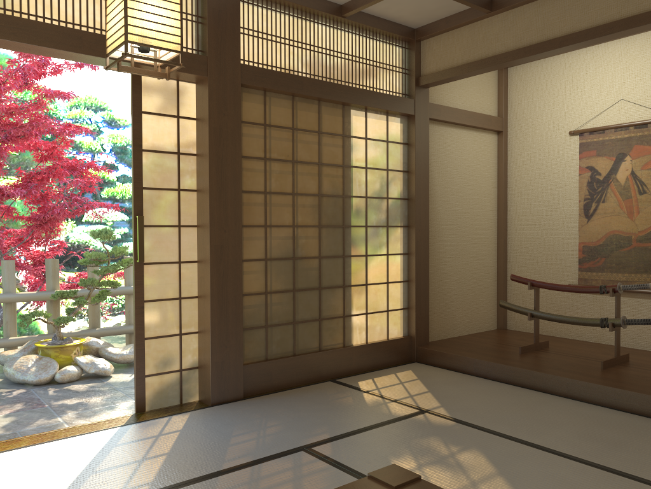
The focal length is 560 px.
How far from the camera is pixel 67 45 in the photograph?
10.6ft

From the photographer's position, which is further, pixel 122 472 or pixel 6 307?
pixel 6 307

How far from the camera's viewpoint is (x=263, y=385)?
416cm

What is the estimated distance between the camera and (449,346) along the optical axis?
16.9 ft

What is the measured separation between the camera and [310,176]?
446 centimetres

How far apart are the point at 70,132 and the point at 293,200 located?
132 inches

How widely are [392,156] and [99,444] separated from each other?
3.25 meters

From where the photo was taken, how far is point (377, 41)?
4.89 m

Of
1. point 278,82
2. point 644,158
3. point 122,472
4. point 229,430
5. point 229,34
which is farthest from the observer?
point 644,158

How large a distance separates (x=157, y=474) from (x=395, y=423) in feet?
4.70

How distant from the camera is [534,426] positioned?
3403 millimetres

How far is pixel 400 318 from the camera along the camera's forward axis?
5126mm

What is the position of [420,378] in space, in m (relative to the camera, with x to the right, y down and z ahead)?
(0.76, 1.07, 4.52)

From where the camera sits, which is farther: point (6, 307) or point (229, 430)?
point (6, 307)

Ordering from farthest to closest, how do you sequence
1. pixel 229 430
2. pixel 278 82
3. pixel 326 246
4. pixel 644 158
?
pixel 644 158
pixel 326 246
pixel 278 82
pixel 229 430

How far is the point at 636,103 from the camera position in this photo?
16.2 feet

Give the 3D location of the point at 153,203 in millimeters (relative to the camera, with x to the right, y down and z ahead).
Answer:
(-1153, -275, 3780)

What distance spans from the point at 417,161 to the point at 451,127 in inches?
27.1

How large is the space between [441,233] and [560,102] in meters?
1.74

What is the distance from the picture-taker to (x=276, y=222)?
4262 mm

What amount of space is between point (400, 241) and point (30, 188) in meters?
3.92

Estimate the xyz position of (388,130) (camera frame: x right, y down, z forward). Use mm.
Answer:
(560, -1005, 4994)

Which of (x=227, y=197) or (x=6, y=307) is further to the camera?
(x=6, y=307)
